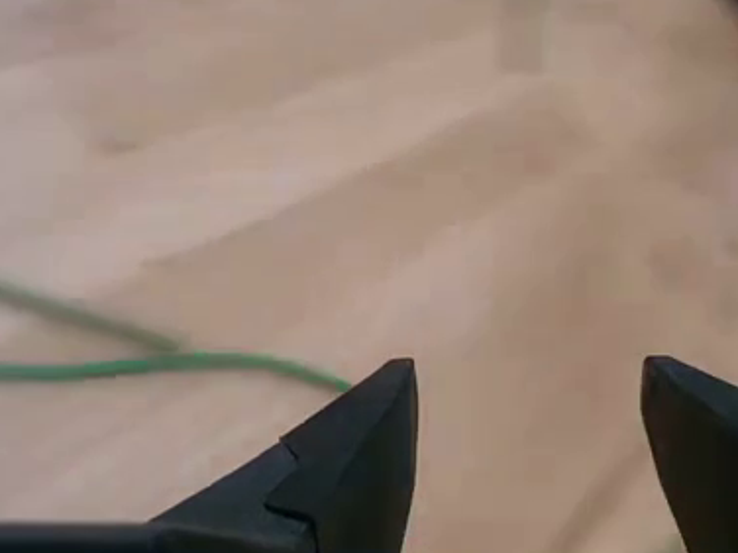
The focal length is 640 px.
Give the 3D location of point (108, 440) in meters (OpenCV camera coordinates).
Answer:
(-0.086, 0.055, 0.229)

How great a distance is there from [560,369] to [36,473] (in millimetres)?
218

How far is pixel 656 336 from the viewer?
33.6 centimetres

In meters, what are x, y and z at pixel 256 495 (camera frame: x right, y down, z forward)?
(-0.011, 0.021, 0.065)

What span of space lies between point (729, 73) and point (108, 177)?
1.468 ft

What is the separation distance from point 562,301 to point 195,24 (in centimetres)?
21.8

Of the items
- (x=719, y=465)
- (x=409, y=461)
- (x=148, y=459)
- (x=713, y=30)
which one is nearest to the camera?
(x=719, y=465)

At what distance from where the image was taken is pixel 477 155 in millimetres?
334

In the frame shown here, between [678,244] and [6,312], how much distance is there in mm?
341

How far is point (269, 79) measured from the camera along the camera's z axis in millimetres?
302

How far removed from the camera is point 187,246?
0.26 metres

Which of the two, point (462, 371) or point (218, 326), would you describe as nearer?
point (218, 326)

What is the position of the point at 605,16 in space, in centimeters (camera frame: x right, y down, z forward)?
(16.5, -18.2, 42.4)

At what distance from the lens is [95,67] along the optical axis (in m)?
0.27

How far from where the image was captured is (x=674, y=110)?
1.368 feet

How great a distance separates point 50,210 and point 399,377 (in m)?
0.20

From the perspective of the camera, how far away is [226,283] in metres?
0.26

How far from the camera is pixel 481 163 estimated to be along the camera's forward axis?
13.09 inches

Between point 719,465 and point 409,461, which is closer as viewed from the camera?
point 719,465

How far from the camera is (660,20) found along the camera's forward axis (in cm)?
45.0

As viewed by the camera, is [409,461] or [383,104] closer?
[409,461]

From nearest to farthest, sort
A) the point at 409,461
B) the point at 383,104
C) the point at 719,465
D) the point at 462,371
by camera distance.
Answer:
the point at 719,465, the point at 409,461, the point at 462,371, the point at 383,104

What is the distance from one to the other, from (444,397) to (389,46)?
0.19m
